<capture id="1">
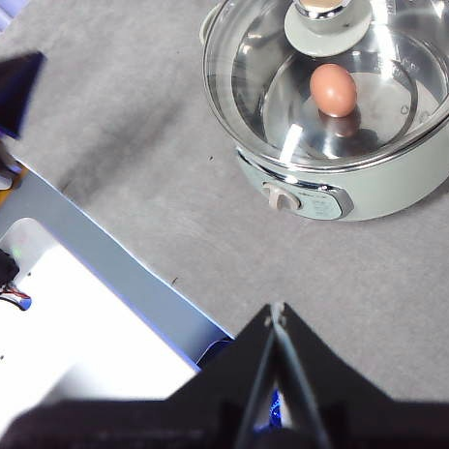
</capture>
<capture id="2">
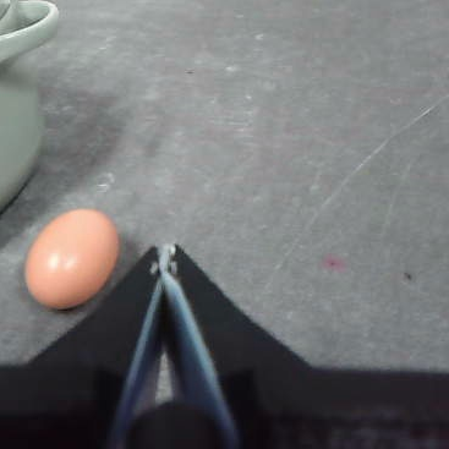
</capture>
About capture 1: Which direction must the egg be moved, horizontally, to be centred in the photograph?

Left

